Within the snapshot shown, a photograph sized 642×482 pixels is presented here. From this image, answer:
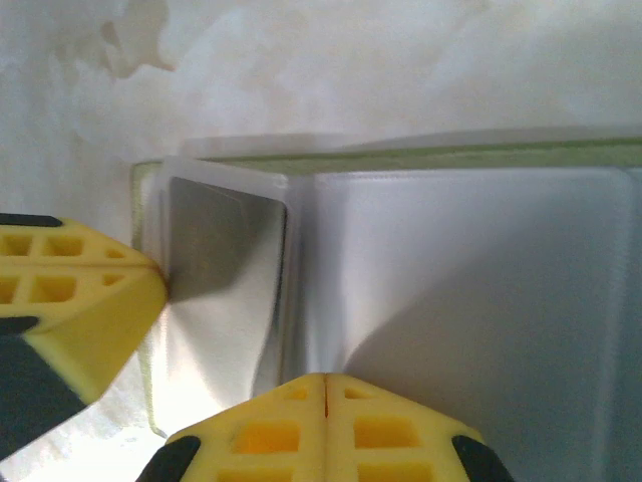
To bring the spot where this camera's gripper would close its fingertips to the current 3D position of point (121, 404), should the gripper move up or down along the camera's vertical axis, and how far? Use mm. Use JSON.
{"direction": "down", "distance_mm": 34}

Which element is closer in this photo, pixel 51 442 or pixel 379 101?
pixel 379 101

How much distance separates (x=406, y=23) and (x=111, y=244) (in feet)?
0.347

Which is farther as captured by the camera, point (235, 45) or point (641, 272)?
point (235, 45)

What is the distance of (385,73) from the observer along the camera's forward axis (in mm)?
88

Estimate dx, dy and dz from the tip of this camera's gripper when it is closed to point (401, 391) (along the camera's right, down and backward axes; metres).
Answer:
(0.018, -0.001, 0.000)

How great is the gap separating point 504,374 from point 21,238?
0.443 ft

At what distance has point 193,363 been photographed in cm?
13.5

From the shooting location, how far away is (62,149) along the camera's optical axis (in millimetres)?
172

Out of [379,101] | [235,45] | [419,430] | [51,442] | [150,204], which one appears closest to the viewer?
[419,430]

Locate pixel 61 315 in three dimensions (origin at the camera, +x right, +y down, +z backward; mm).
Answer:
(-65, 18, -98)

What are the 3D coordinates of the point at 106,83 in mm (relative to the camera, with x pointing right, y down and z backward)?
(-81, -61, -147)

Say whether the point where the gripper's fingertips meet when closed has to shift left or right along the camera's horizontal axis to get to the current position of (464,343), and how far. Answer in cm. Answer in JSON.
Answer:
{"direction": "right", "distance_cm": 3.0}

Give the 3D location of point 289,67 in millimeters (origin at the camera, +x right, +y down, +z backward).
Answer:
(-8, -46, -101)

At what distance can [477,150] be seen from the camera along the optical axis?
79mm

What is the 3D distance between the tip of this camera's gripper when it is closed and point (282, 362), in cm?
2.2

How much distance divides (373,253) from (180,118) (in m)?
0.080

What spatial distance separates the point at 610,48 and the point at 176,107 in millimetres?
115

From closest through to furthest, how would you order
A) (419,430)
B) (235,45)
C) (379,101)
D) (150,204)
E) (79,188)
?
(419,430)
(379,101)
(235,45)
(150,204)
(79,188)

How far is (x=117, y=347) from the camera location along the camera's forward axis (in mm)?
116

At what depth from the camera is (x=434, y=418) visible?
0.069 meters

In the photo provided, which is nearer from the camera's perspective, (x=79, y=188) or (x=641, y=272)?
(x=641, y=272)

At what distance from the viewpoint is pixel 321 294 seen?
0.339 ft

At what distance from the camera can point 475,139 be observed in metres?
0.079

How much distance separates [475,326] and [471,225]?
0.070 ft

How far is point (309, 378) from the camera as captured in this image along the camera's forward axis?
86mm

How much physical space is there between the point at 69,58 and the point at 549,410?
0.201 metres
